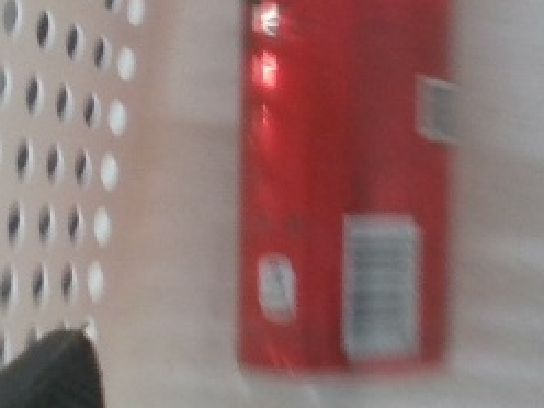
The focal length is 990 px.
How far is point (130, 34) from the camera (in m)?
0.278
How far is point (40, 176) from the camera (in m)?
0.233
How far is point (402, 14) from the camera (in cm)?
23.9
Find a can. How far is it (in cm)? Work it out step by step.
Position in the image: (345, 86)
Edge pixels: (247, 89), (438, 92)
Size in pixels = sqrt((438 - 247)^2 + (92 - 89)^2) = 191 px
True size ≈ 4.7 cm
Depth = focal length * true size / size in pixels = 990 * 4.7 / 191 = 24.4 cm
